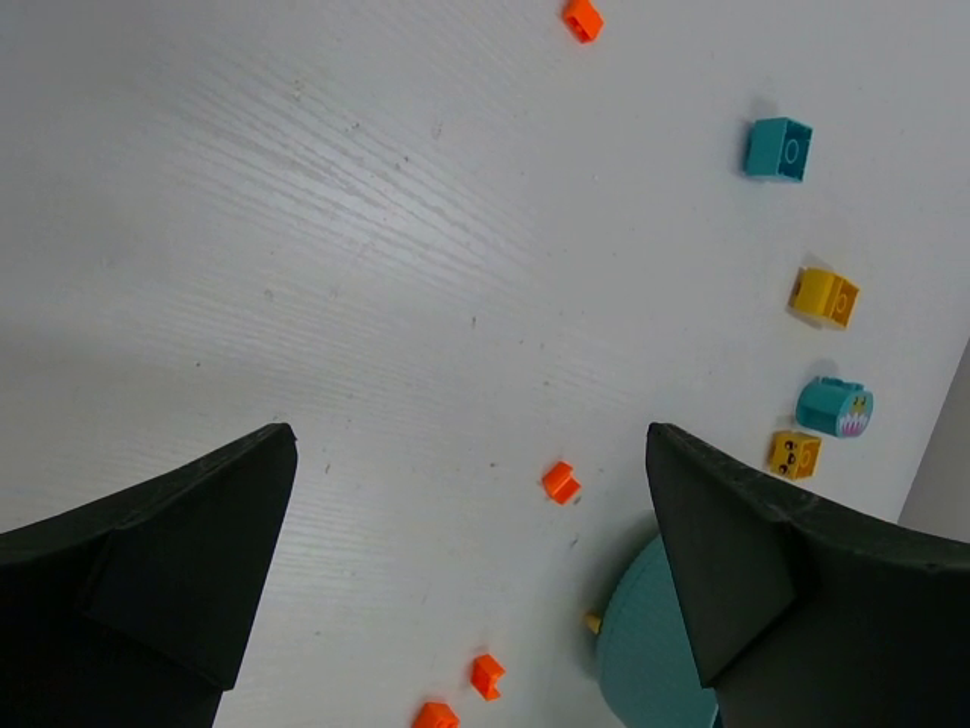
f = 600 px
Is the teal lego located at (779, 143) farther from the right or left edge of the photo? left
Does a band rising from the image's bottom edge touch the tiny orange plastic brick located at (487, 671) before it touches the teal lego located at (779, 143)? yes
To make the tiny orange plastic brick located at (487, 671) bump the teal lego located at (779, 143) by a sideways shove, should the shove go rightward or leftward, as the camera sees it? rightward
